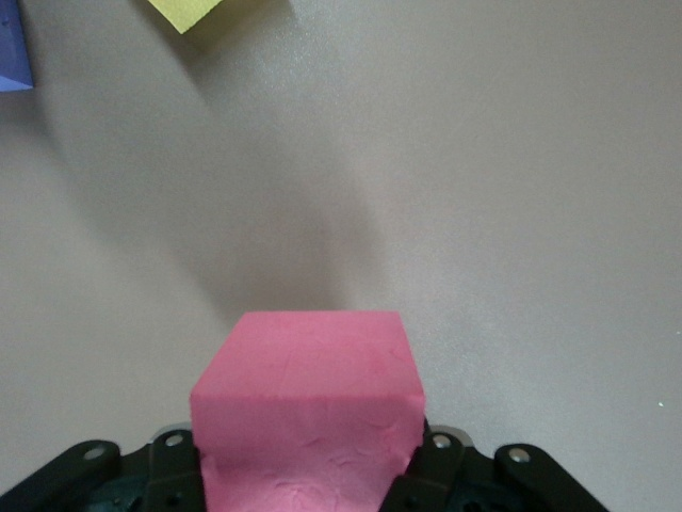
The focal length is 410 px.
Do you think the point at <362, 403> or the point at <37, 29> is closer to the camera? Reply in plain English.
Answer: Between the point at <37, 29> and the point at <362, 403>, the nearer to the camera turns out to be the point at <362, 403>.
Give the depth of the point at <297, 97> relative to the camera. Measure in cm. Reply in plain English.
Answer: The distance from the camera to the point at <297, 97> is 21.1 cm.
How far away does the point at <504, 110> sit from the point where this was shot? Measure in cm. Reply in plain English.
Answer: The range from the camera to the point at <504, 110> is 21.2 cm.
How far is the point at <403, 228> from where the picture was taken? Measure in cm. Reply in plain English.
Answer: The point at <403, 228> sits 22.1 cm from the camera.
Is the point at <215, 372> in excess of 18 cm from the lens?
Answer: No
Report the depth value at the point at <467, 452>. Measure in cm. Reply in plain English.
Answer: Measured from the camera, the point at <467, 452> is 11.5 cm away.
